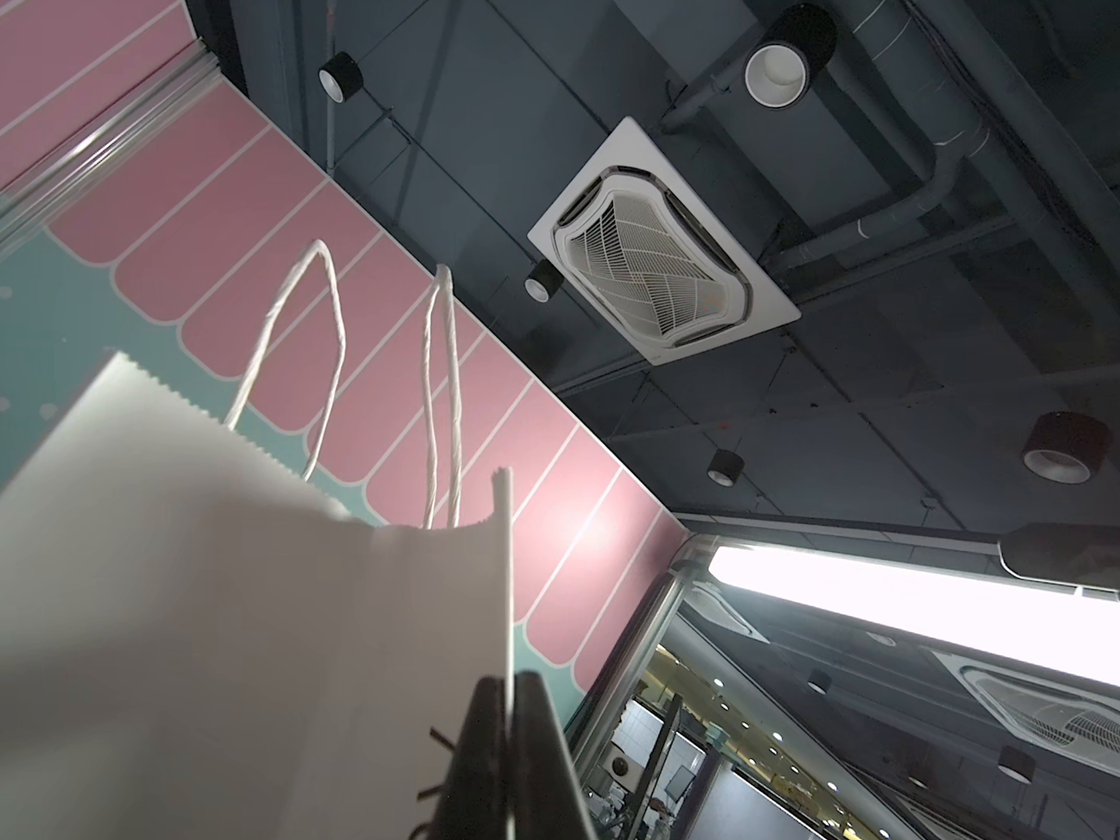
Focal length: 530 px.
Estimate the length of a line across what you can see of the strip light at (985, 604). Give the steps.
True size ≈ 6.1 cm
Edges: (974, 648), (992, 580)
Size in pixels = √((992 - 974)² + (648 - 580)²) = 70 px
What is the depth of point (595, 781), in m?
0.78
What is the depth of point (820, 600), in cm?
63.1
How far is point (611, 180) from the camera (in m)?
2.03
